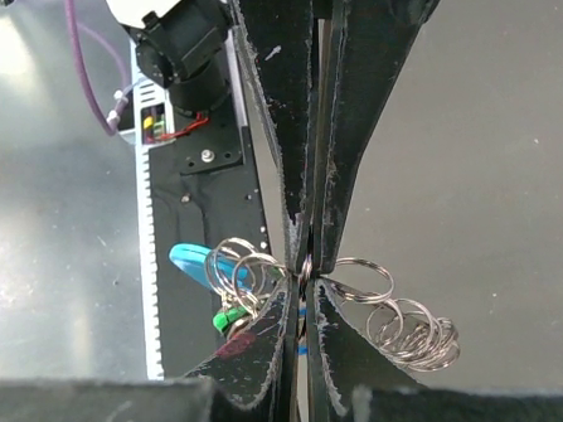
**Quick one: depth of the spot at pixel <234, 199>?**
51.5 centimeters

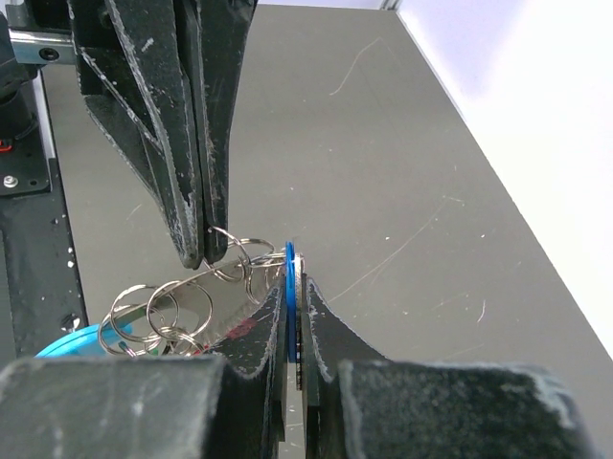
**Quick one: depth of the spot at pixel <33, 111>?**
46.1 centimeters

